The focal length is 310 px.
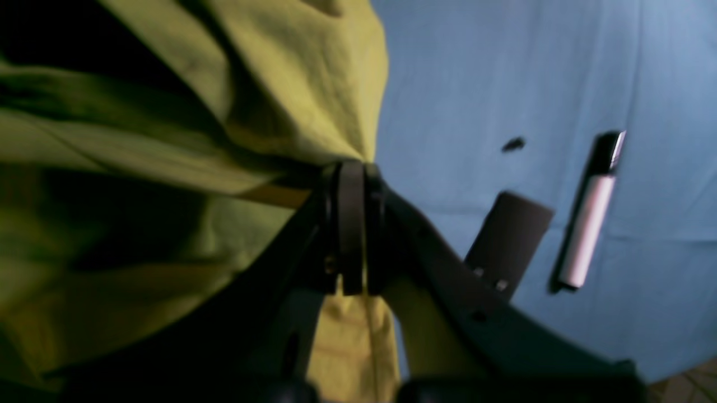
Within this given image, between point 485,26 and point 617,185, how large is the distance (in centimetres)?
19.5

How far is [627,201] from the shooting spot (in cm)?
29.0

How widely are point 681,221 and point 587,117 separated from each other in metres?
0.179

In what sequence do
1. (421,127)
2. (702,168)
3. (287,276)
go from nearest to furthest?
(287,276) < (421,127) < (702,168)

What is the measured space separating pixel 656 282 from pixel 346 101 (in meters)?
0.391

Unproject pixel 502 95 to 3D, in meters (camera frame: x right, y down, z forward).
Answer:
(0.110, -0.082, 0.235)

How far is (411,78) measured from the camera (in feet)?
0.688

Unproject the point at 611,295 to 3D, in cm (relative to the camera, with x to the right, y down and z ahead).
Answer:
(24.6, 9.1, 29.6)

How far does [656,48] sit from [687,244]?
209 millimetres

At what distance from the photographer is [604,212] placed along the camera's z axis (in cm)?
28.1

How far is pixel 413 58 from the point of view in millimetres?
209

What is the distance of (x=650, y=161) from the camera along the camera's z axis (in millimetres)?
294

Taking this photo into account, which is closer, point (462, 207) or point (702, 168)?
point (462, 207)

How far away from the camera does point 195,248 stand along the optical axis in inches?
6.04

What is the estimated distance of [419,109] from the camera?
0.701ft

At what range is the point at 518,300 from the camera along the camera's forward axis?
10.13 inches

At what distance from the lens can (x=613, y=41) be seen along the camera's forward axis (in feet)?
0.875

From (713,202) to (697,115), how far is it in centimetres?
10.5

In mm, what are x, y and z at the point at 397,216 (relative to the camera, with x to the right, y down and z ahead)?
(11, 4, 86)

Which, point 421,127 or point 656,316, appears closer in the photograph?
point 421,127

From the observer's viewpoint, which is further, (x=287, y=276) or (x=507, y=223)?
(x=507, y=223)

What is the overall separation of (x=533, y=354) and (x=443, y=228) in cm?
18.3

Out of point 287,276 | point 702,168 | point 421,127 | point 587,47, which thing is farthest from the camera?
point 702,168
